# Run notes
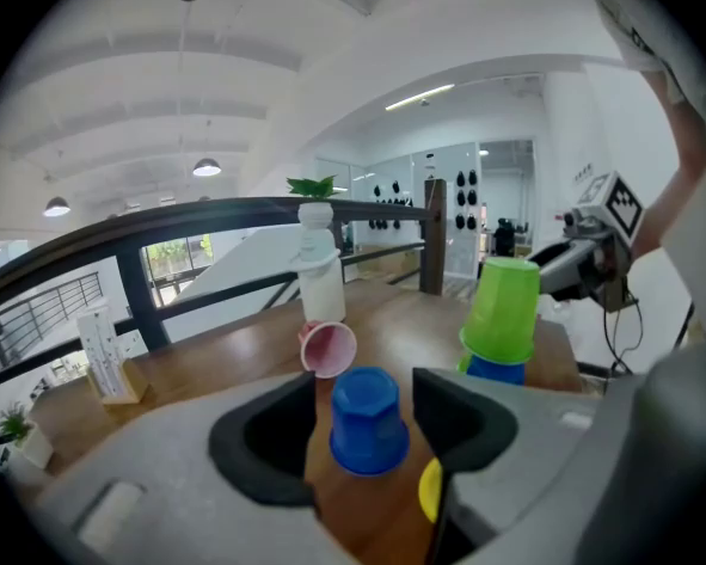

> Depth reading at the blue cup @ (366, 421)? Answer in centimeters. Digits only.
7.9
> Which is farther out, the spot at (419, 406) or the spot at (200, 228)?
spot at (200, 228)
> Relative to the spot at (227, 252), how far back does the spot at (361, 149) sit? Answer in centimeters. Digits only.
204.5
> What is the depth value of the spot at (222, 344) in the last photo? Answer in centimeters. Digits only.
29.6
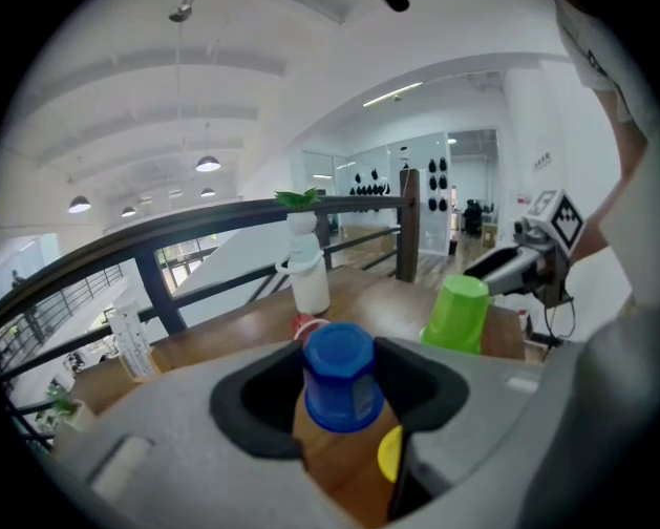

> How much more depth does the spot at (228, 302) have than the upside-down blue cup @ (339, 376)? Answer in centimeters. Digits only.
153.2
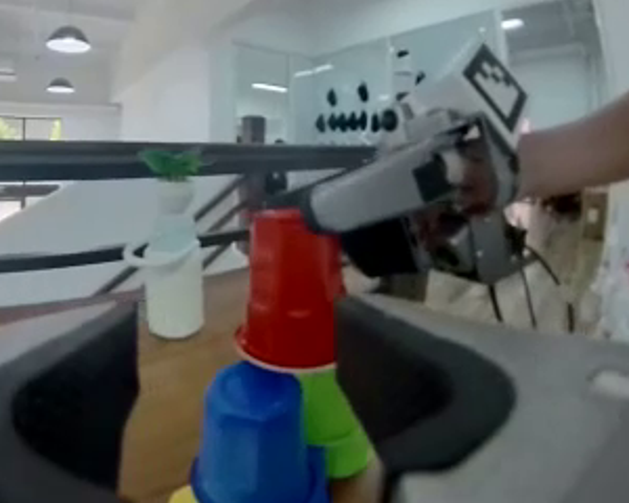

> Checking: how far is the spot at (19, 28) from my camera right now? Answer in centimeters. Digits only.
273.3
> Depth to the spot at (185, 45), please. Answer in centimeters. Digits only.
279.3
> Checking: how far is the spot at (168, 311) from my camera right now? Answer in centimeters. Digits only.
42.5
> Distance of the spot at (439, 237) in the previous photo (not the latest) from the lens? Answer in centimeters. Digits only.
278.9
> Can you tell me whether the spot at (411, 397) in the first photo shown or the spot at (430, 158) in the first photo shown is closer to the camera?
spot at (411, 397) in the first photo shown
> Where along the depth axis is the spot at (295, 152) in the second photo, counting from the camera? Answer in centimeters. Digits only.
284.6
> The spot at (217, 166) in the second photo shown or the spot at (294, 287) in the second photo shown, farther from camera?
spot at (217, 166) in the second photo shown
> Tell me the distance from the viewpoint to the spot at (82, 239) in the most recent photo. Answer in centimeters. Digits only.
164.3
